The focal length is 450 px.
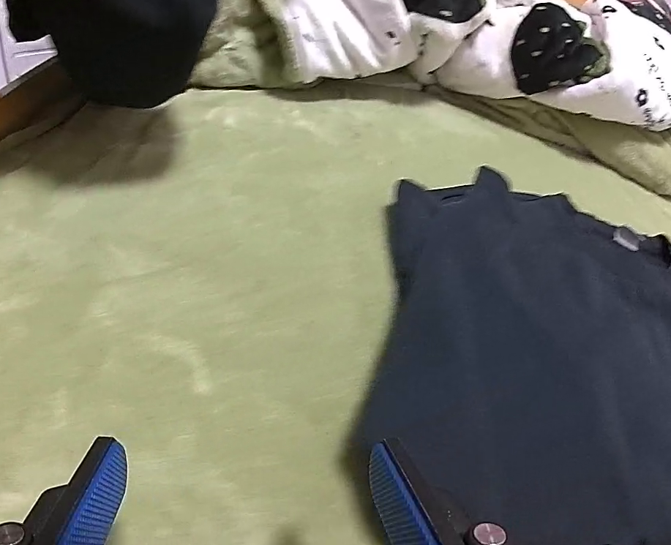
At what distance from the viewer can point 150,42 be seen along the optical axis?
0.248m

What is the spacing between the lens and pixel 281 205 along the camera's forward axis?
1.064 ft

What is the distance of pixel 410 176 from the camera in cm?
39.3

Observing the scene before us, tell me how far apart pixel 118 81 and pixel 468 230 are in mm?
280

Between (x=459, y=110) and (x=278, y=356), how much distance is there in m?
0.473

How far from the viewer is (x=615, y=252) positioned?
14.48 inches

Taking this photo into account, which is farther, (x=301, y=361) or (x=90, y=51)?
(x=90, y=51)

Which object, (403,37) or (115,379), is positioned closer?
(115,379)

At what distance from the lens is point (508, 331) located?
10.13 inches

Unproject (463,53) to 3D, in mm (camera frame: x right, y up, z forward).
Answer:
(176, 285, 521)

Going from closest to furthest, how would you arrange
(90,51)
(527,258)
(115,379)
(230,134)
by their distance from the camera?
(115,379), (90,51), (527,258), (230,134)

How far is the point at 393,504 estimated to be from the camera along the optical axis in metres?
0.095

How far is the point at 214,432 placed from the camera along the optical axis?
185 millimetres

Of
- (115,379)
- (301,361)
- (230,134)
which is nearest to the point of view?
(115,379)

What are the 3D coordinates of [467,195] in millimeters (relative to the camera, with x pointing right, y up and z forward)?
(107, 63, 350)

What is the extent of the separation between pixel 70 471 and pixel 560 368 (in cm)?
26.9

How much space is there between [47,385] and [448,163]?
39.0cm

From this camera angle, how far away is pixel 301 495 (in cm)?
17.3

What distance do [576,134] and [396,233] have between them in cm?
43.2

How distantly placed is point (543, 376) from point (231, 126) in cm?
34.2

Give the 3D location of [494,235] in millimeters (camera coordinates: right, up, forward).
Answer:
(118, 29, 318)

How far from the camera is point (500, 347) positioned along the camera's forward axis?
0.246 m

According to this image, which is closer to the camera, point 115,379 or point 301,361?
point 115,379
